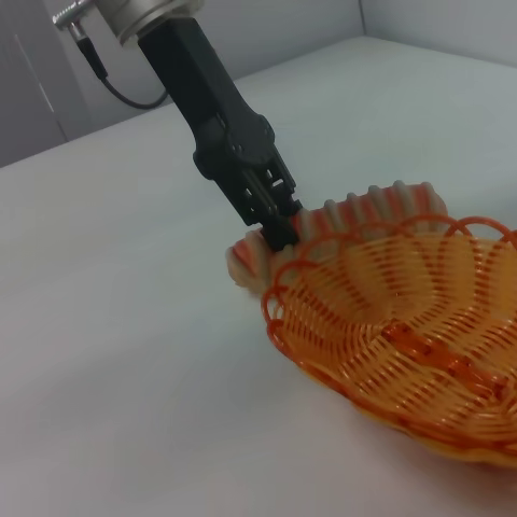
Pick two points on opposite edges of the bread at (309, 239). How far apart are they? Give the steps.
True span ≈ 14.4 cm
Edge pixels: (229, 274), (431, 187)
Span in pixels = √((431 − 229)² + (274 − 187)²) = 220 px
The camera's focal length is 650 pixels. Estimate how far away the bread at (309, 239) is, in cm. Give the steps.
Depth = focal length × true span / span in pixels = 650 × 14.4 / 220 = 42.5 cm
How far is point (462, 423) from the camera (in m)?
0.296
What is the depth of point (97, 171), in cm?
71.6
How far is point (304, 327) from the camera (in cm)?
35.2
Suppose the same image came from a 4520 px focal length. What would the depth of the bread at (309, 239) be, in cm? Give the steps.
Depth = focal length × true span / span in pixels = 4520 × 14.4 / 220 = 295.9 cm
